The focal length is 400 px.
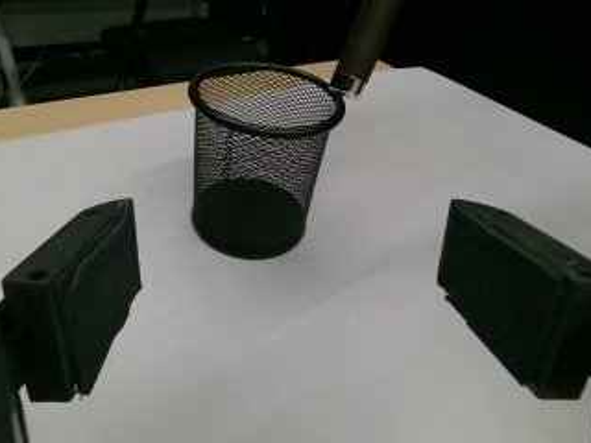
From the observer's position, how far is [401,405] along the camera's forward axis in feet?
0.69

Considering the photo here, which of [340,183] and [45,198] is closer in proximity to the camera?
[45,198]

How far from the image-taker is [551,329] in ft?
0.24

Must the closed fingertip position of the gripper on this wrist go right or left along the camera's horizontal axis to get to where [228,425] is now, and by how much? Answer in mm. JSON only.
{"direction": "left", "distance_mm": 33}

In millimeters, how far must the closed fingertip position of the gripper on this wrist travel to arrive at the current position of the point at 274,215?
136

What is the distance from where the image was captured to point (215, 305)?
0.23 meters

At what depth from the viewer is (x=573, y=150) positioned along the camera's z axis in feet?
1.59

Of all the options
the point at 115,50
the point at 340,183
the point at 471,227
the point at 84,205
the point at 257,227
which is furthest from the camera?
the point at 115,50

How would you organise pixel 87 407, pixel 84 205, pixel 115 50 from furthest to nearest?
1. pixel 115 50
2. pixel 84 205
3. pixel 87 407

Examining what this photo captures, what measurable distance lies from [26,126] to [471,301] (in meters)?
0.41

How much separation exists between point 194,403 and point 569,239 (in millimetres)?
327

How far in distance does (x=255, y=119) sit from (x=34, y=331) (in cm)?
22.0

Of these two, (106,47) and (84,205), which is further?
(106,47)

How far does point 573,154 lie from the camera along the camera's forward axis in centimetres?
47.5

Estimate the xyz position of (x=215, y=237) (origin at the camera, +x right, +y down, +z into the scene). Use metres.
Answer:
(-0.053, 0.010, 0.260)

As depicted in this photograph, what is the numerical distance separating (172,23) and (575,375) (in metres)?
1.37

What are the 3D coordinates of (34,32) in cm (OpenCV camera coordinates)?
(-89.7, -65.1, 130.1)

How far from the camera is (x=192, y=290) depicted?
238 millimetres

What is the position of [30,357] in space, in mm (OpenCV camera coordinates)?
(-47, 24, 68)

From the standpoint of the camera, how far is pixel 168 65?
980mm

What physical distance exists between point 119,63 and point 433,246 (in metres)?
1.03

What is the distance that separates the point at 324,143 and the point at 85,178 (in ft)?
0.62

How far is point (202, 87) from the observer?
0.770ft

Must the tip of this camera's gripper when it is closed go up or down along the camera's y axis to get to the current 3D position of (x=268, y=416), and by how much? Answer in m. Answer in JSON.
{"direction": "down", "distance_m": 0.092}

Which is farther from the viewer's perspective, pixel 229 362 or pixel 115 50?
pixel 115 50

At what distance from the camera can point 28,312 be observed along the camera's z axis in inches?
2.60

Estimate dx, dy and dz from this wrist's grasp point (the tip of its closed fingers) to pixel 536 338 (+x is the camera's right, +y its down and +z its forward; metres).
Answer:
(0.043, 0.019, -0.036)
